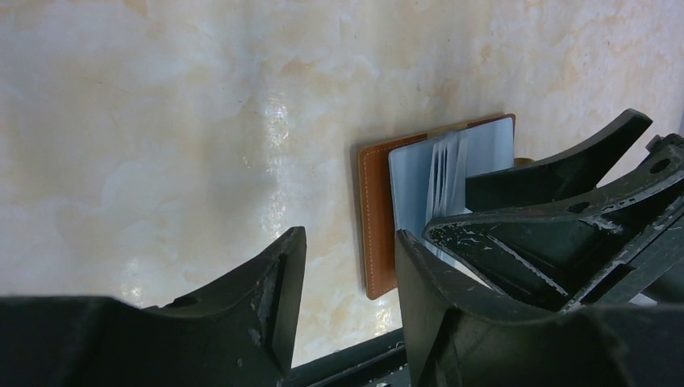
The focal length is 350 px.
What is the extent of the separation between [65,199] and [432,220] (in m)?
0.177

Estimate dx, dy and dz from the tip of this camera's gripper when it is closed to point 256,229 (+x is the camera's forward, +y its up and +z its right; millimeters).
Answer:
(35, 0, -48)

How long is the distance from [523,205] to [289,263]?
7.48 inches

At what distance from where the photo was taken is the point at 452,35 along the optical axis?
234 mm

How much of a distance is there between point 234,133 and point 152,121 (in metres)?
0.035

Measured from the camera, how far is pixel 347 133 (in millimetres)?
203

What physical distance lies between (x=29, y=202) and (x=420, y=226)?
200mm

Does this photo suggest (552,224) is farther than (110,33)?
Yes

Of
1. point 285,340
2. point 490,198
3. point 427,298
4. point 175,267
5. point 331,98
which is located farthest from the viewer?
point 490,198

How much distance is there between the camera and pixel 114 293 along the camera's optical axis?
15.3cm

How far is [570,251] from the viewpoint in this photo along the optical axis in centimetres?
17.1

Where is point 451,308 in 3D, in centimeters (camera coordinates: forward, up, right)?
(6.8, -2.2, 2.0)

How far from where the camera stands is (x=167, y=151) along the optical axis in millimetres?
153

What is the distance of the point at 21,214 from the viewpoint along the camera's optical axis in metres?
0.130

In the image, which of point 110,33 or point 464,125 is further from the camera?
point 464,125

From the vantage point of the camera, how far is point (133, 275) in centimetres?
15.5

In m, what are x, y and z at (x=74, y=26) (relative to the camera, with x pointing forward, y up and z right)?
(0.127, 0.062, -0.100)

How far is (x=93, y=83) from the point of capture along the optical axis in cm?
13.3

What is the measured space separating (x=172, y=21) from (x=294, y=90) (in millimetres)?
61

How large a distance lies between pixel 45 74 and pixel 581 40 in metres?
0.406

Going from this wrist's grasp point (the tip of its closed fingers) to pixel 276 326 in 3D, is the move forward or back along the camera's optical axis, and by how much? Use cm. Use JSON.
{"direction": "back", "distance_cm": 6.1}

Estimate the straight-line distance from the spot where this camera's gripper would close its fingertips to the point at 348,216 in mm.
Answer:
68

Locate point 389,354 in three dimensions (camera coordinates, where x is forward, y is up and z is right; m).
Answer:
(0.276, -0.128, 0.033)

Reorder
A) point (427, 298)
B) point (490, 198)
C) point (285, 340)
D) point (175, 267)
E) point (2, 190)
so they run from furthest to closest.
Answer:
1. point (490, 198)
2. point (175, 267)
3. point (2, 190)
4. point (285, 340)
5. point (427, 298)

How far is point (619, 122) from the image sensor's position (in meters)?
0.202

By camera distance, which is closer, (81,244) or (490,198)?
(81,244)

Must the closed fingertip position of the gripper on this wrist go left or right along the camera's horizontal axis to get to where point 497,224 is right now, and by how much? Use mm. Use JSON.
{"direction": "right", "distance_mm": 79}
